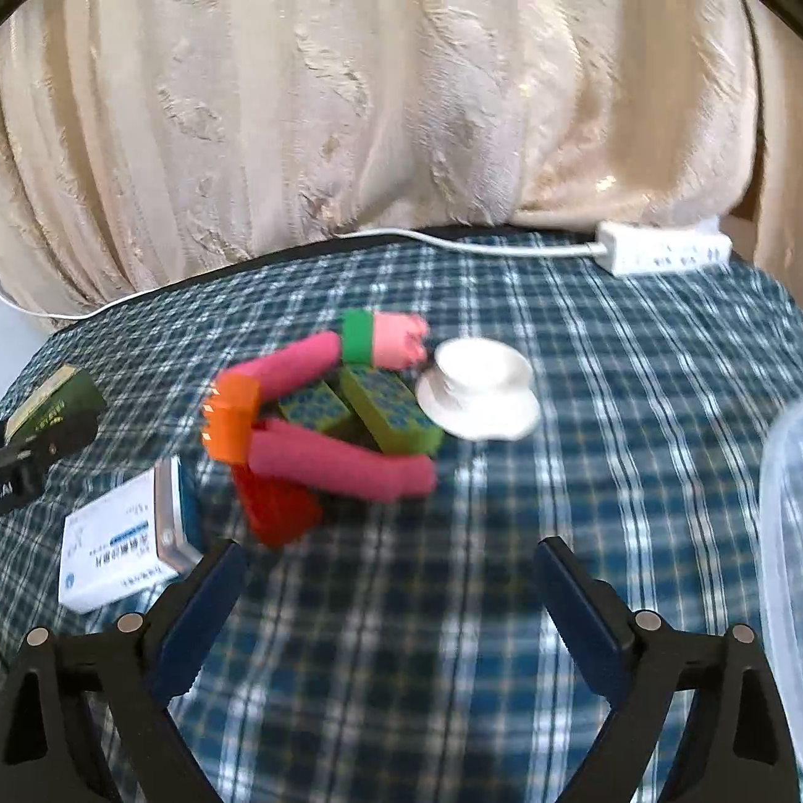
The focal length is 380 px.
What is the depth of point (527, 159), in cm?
26.6
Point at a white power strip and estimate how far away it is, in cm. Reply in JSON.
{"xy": [634, 249], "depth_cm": 25.8}
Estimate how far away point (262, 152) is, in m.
0.322
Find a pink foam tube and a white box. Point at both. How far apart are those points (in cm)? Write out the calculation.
Pink foam tube: pixel (284, 449), depth ≈ 14.6 cm
White box: pixel (136, 536), depth ≈ 15.5 cm
Gap across the image ≈ 9.7 cm
Depth gap = 15.5 - 14.6 = 0.9 cm
Total distance = sqrt(gap across the image^2 + depth gap^2) = sqrt(9.7^2 + 0.9^2) = 9.7 cm
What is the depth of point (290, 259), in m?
0.407
